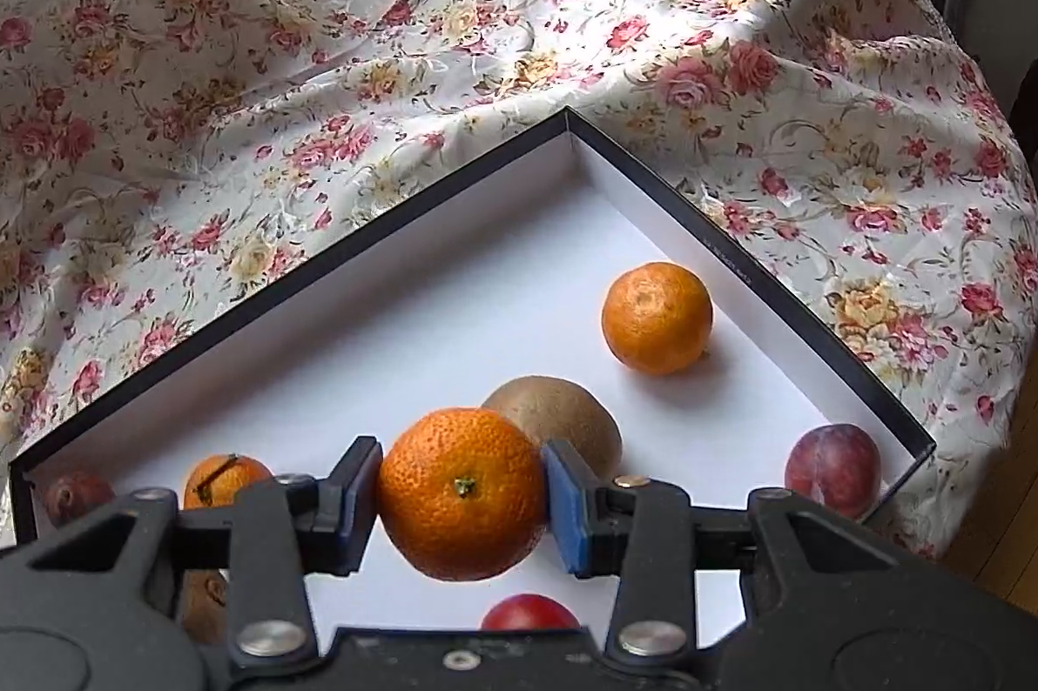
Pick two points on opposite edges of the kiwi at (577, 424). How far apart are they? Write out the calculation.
Real size ≈ 4.6 cm
Opposite edges: (501, 385), (621, 447)
Apparent size = √((621 − 501)² + (447 − 385)²) = 135 px
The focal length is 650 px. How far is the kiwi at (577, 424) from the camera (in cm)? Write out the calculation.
Distance = focal length × real size ÷ apparent size = 650 × 4.6 ÷ 135 = 22.1 cm
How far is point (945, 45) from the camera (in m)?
0.310
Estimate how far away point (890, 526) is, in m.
0.195
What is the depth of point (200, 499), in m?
0.226
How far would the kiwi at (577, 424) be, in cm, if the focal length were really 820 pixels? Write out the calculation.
Distance = focal length × real size ÷ apparent size = 820 × 4.6 ÷ 135 = 27.9 cm
